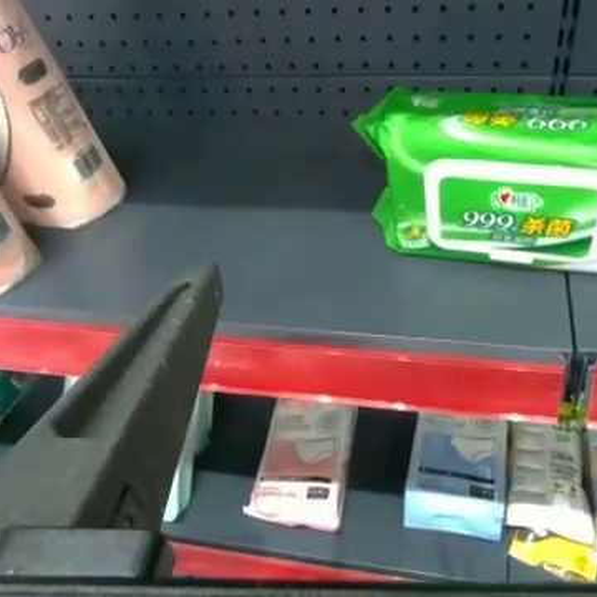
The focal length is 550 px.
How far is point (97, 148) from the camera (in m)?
0.456
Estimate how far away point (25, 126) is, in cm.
40.2
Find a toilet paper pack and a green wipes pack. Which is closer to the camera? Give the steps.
Toilet paper pack: at (456, 473), depth ≈ 67.1 cm
Green wipes pack: at (541, 181), depth ≈ 32.2 cm
Comparison: 32.2 < 67.1
Answer: green wipes pack
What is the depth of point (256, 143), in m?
0.549
